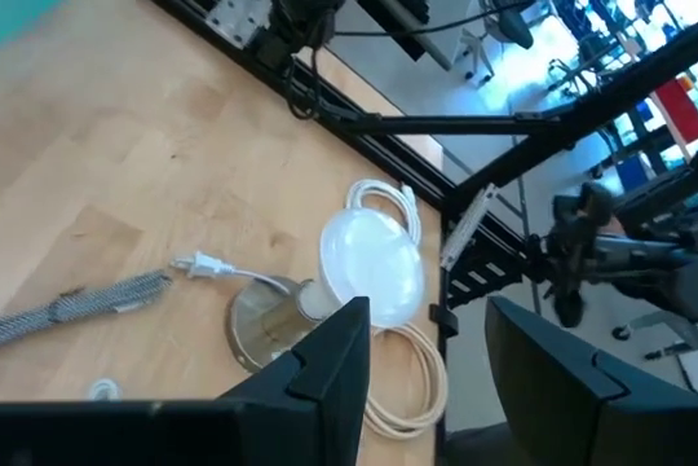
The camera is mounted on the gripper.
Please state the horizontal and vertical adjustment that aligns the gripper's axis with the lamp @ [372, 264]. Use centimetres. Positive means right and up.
-2.1, -6.3
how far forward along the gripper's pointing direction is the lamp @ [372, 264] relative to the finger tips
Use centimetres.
17.4
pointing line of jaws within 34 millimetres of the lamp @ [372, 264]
Nope
